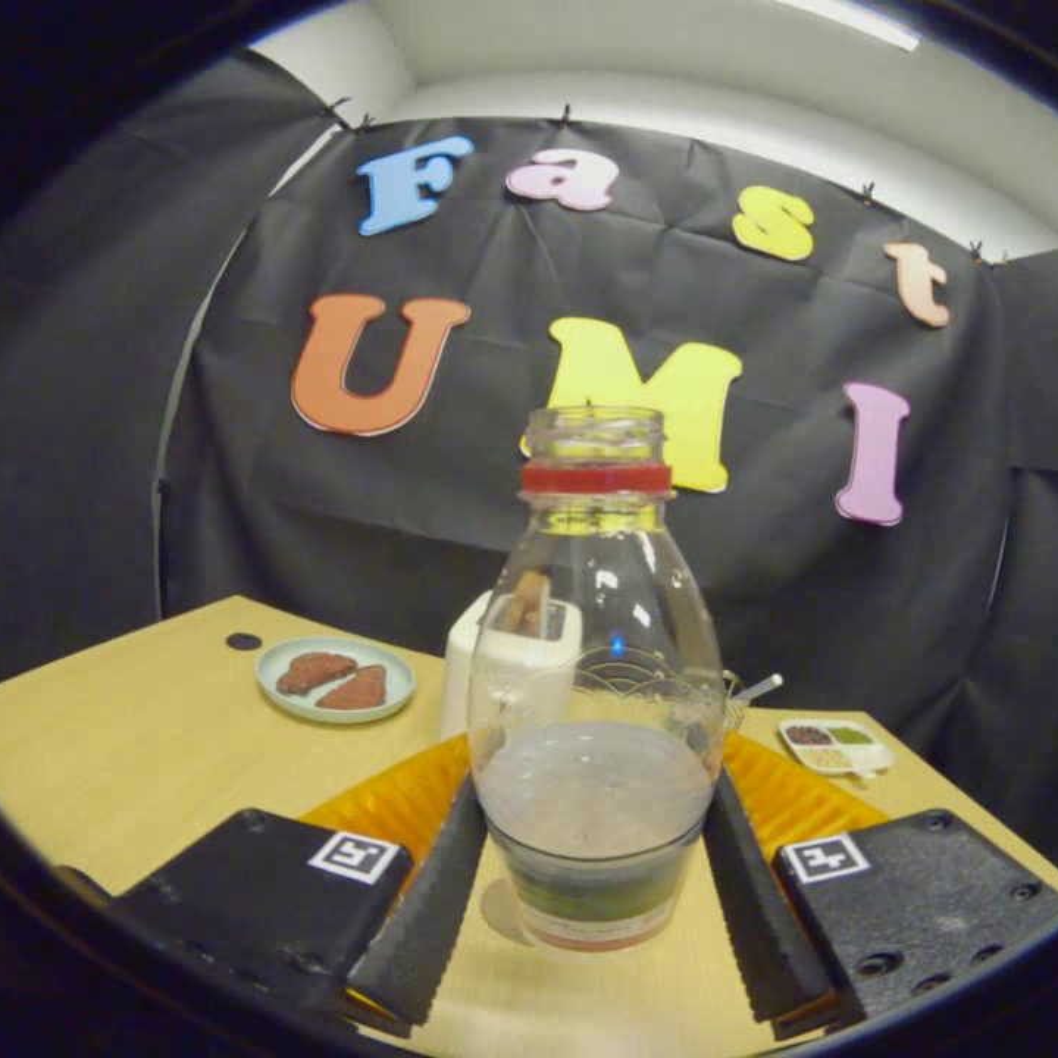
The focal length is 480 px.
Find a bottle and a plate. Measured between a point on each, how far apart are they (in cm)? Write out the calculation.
Bottle: pixel (598, 678), depth ≈ 8.8 cm
Plate: pixel (297, 703), depth ≈ 40.3 cm
Difference in the image plane ≈ 34.4 cm
Depth difference = 40.3 − 8.8 = 31.5 cm
Total distance = √(difference in the image plane² + depth difference²) = √(34.4² + 31.5²) = 46.6 cm
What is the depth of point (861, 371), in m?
0.787
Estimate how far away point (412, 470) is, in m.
0.743
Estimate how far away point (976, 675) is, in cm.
79.9
